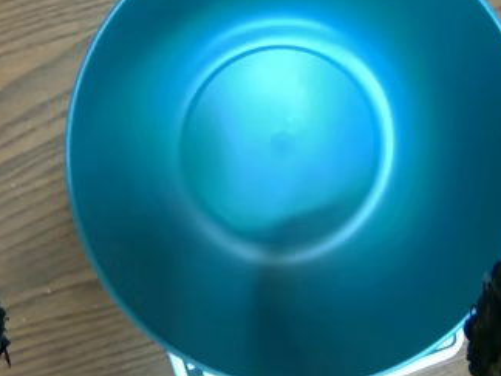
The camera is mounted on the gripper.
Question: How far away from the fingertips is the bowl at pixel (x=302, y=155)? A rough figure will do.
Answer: Approximately 6 in

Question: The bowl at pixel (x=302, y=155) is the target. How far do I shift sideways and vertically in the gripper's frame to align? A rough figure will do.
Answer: Right by 1 in / down by 2 in

